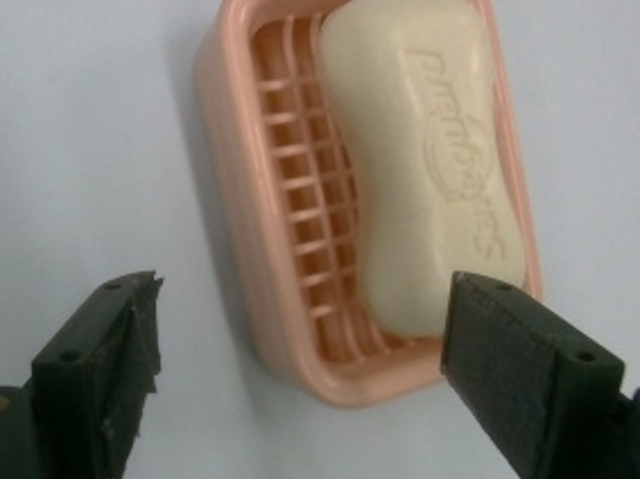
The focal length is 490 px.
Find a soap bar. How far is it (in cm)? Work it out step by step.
Pixel: (405, 62)
Opposite edges: (353, 175), (496, 151)
Size in the image = √((496 − 353)² + (175 − 151)²) = 145 px
True size ≈ 3.8 cm
Depth = focal length × true size ÷ size in the image = 490 × 3.8 ÷ 145 = 12.8 cm
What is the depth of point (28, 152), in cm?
13.9
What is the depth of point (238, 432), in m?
0.160
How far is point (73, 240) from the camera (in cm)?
14.4
